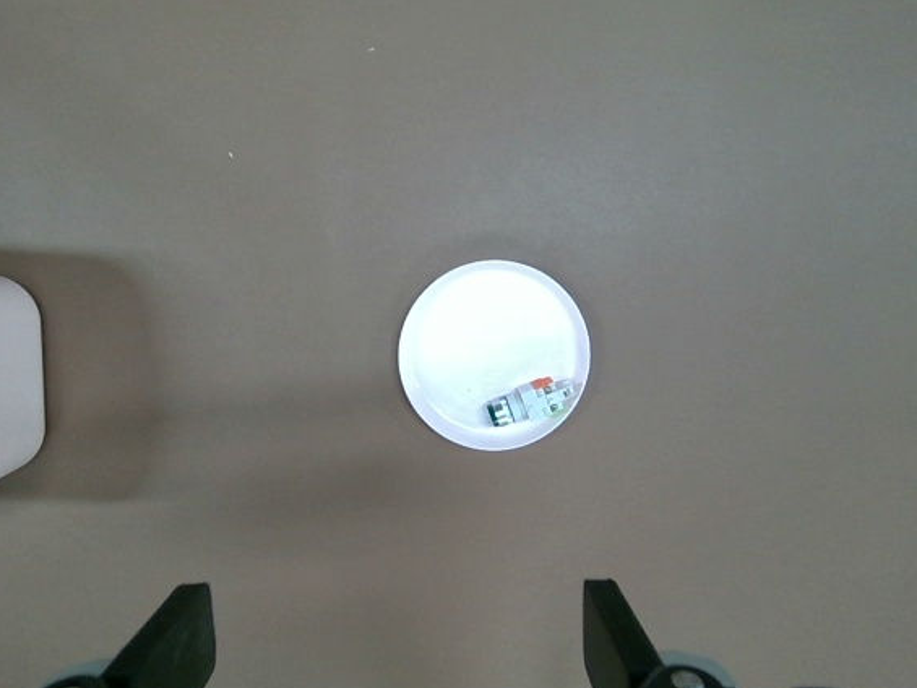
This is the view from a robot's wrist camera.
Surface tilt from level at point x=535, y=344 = 1°
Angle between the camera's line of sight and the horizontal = 85°
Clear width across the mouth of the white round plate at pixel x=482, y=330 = 170 mm
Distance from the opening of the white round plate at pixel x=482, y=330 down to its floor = 14 mm
